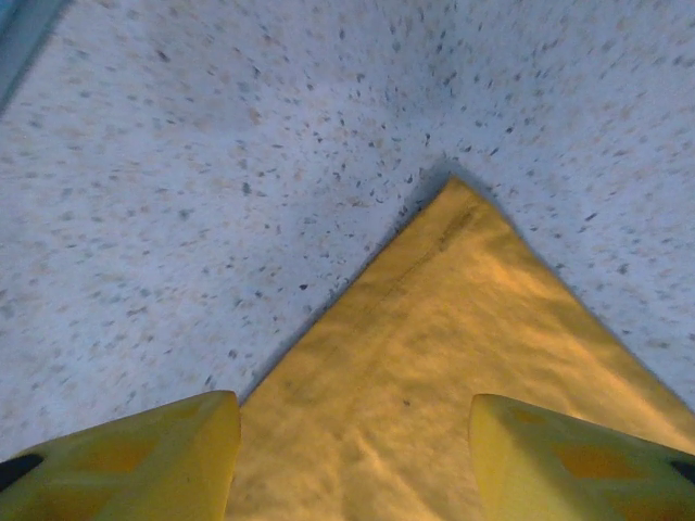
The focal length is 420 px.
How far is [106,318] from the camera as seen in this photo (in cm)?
16.8

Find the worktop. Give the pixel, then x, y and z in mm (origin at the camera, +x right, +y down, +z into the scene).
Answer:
(217, 163), at (-50, -37, 162)

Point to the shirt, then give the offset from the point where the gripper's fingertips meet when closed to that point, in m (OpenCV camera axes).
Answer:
[456, 315], offset (0.043, -0.012, 0.079)

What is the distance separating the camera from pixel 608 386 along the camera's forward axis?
0.179 metres

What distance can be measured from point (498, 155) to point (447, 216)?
0.034 meters

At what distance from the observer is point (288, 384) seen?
0.173m

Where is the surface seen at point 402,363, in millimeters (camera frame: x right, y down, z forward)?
(22, 42, 173)

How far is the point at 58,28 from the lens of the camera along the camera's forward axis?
15.5cm

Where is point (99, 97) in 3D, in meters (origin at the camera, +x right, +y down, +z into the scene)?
(-0.094, -0.061, 0.158)

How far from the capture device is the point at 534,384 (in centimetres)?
17.7

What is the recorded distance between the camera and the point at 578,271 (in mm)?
173

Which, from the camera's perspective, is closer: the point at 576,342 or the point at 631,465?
the point at 631,465

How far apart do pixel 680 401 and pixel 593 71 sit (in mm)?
144

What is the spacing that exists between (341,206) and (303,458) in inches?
4.19

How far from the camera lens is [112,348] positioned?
16.9 centimetres

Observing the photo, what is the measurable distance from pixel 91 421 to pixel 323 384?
0.317 ft

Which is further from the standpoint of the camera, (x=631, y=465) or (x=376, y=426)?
(x=376, y=426)

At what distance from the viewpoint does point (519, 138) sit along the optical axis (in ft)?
0.543
